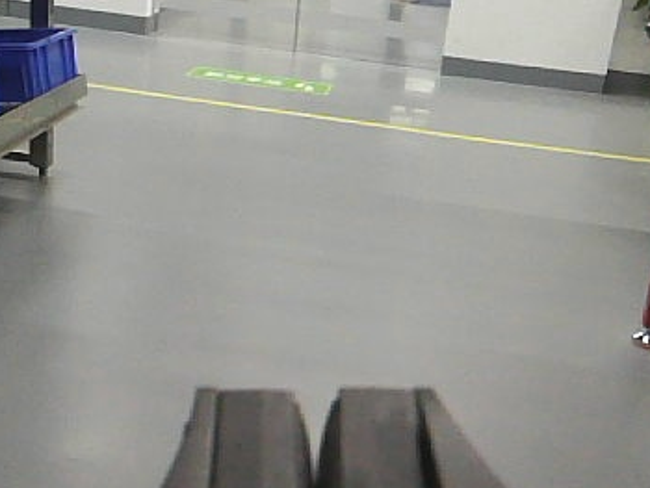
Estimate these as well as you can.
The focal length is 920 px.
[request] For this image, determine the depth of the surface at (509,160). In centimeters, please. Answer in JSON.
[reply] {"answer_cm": 384.2}
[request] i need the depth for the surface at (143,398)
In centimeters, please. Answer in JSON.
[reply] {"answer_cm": 186.9}
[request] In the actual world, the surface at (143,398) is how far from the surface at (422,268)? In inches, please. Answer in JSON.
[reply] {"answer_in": 41.1}
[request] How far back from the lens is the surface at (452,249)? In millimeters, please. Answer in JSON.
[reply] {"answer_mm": 2813}
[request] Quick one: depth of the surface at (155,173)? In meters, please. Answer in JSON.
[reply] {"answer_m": 3.217}
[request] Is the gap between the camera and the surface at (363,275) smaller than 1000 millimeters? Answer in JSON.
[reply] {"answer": false}
